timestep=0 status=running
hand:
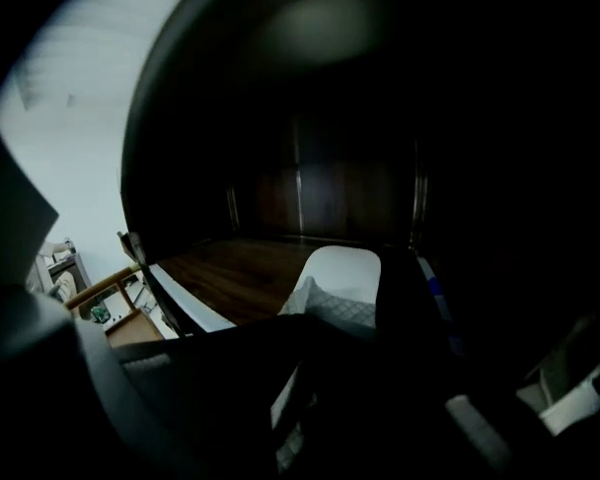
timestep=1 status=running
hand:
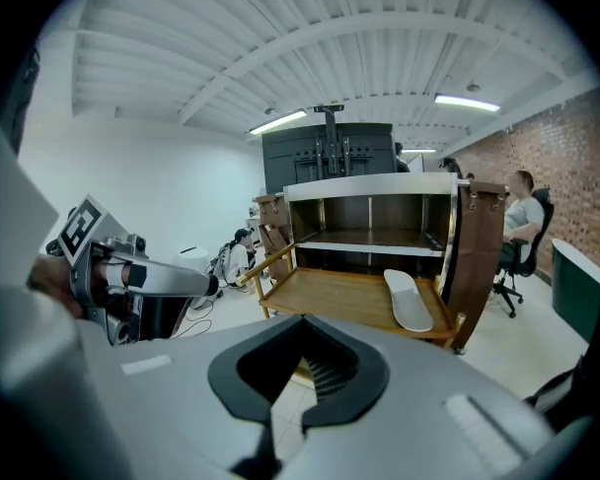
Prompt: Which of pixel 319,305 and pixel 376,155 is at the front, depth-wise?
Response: pixel 319,305

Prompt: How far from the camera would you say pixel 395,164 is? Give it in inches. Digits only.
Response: 42.1

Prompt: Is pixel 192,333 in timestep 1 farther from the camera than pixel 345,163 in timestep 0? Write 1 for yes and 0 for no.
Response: 1

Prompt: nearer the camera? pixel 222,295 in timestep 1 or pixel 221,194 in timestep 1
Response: pixel 222,295 in timestep 1

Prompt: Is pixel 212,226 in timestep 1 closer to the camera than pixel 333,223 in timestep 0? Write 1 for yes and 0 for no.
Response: 0

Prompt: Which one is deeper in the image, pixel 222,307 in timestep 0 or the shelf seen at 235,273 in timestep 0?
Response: shelf seen at 235,273 in timestep 0

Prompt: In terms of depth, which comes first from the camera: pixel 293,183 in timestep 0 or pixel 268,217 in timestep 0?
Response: pixel 293,183 in timestep 0

